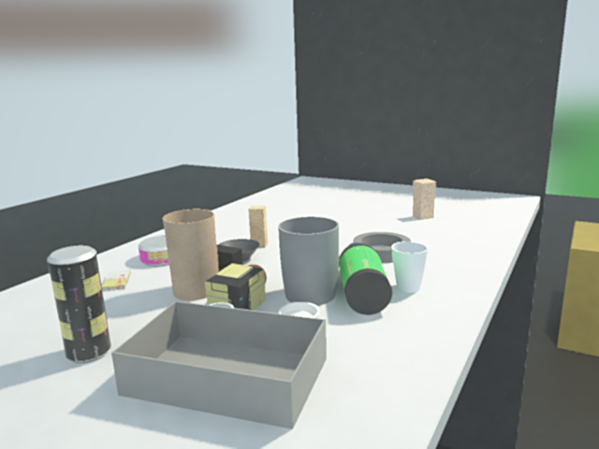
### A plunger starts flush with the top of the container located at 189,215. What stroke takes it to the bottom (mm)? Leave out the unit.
119

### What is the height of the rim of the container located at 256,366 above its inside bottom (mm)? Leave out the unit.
50

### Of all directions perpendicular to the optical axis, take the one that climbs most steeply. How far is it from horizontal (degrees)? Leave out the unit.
73

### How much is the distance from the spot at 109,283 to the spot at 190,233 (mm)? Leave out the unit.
188

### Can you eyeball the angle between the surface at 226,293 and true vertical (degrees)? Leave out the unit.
0

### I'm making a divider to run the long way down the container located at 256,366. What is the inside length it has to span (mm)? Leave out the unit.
194

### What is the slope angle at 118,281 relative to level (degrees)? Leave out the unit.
2

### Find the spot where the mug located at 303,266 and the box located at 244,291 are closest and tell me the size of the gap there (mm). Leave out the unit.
25

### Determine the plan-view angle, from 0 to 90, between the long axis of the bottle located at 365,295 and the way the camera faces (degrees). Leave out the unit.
0

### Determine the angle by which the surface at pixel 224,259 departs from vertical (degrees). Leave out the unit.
0

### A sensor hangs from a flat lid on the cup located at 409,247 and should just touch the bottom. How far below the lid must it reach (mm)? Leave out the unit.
64

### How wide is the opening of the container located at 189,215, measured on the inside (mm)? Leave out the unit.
74

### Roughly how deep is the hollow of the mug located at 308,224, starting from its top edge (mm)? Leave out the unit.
107

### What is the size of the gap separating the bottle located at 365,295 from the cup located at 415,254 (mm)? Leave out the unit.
17

